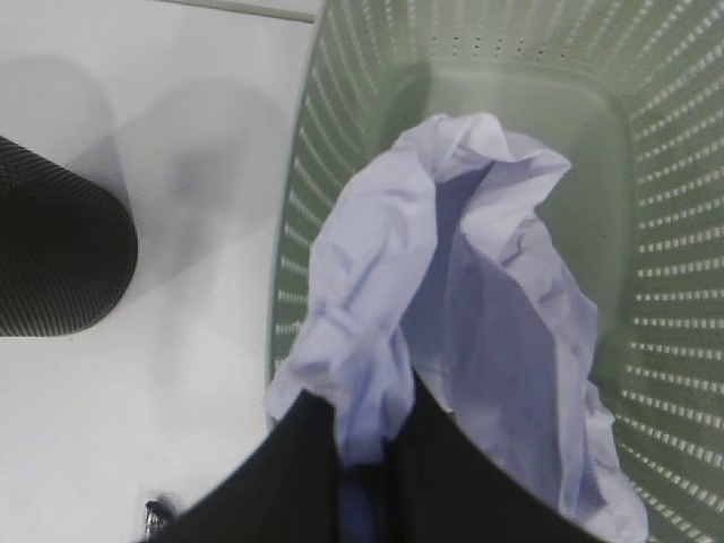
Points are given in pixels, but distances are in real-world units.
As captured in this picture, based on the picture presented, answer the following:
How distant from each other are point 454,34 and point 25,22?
23.1cm

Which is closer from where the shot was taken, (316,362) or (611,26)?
(316,362)

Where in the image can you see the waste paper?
(453, 307)

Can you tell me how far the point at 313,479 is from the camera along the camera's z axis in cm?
7.3

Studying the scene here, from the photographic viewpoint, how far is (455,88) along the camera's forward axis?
0.917 feet

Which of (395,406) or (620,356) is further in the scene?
(620,356)

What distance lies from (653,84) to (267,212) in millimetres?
189

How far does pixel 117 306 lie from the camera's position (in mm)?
273

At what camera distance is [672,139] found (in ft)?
0.818

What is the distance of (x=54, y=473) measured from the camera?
0.262 m

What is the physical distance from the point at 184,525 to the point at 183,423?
0.214m

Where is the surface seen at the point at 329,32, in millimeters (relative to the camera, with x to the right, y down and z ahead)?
(-12, -79, 203)

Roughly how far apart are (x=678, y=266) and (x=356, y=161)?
0.149m

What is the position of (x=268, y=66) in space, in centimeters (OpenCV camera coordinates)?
(-4.9, -9.6, 28.9)

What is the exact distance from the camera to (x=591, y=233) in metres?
0.267

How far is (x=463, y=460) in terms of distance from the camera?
3.02 inches

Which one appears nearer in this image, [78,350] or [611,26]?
[611,26]

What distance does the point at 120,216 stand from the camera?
27.1cm
